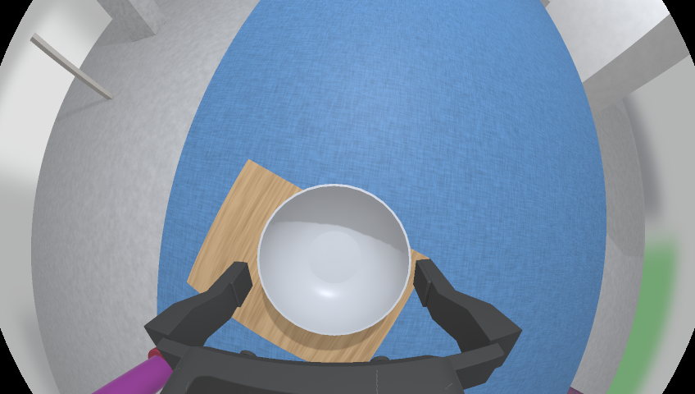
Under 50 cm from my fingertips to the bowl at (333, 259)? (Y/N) Y
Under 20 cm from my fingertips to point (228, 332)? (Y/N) N
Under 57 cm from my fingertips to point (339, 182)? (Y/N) Y
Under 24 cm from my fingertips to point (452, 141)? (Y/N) N
